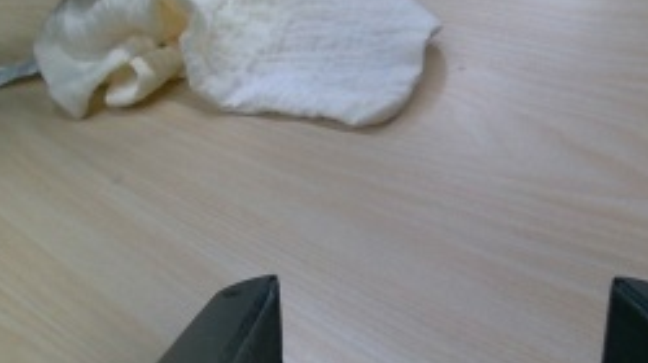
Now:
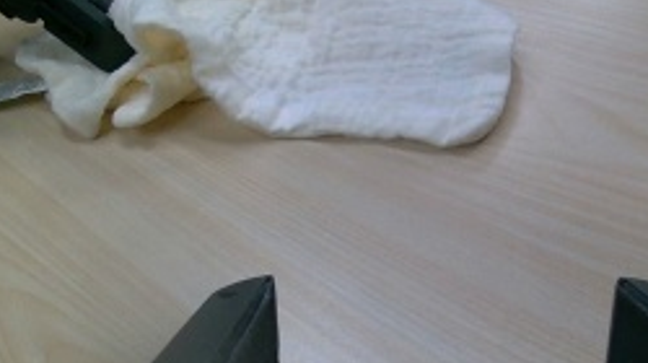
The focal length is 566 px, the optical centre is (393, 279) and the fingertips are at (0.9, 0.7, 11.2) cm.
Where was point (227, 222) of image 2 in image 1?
[190, 245]
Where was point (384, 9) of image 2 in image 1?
[331, 6]
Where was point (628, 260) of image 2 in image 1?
[571, 268]
